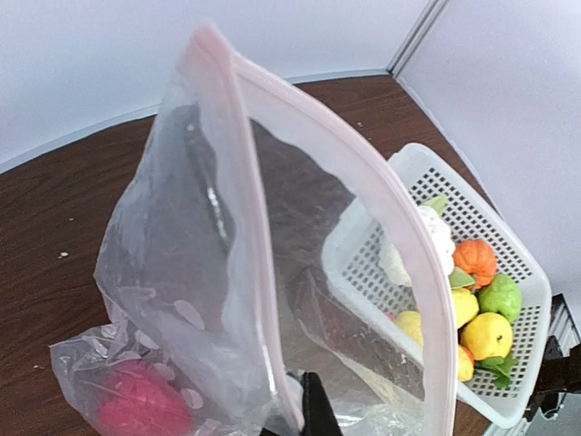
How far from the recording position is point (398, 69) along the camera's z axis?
680 mm

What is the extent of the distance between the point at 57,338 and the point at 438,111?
83.9cm

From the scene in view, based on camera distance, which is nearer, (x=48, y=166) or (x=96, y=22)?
(x=96, y=22)

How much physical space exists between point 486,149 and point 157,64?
2.209 ft

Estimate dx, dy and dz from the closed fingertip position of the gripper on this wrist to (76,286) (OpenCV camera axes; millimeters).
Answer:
(-264, 17, 199)

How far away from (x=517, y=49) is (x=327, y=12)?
0.398m

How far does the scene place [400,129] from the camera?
57.9 cm

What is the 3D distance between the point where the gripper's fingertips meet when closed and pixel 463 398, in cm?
27.4

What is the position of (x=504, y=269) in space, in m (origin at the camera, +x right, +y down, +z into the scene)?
(0.333, 0.068, 0.414)

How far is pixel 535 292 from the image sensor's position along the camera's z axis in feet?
1.275

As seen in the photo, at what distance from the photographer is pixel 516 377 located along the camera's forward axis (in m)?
0.313

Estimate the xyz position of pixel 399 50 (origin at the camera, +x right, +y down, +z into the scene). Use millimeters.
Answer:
(252, -438, 643)

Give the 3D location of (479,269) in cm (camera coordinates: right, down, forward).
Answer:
(27.0, 6.2, 39.7)

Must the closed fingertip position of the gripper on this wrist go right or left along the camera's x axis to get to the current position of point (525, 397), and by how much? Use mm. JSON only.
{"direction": "right", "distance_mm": 296}

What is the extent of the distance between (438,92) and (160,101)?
0.609 metres

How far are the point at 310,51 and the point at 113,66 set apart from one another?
0.359m

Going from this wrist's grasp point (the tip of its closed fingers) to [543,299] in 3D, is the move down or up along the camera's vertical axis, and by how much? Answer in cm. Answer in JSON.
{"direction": "down", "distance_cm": 6.2}

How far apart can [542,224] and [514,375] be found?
14.86 inches

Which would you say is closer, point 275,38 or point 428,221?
point 428,221

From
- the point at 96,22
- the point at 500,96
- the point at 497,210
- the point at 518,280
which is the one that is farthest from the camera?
the point at 497,210

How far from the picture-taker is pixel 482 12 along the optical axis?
0.464 metres

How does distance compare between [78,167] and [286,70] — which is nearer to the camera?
[78,167]

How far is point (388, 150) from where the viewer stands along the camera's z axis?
536 mm

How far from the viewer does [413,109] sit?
631mm

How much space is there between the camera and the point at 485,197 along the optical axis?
1.922 feet

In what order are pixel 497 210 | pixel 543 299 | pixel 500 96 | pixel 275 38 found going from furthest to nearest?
pixel 497 210
pixel 500 96
pixel 275 38
pixel 543 299

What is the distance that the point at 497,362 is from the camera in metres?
0.327
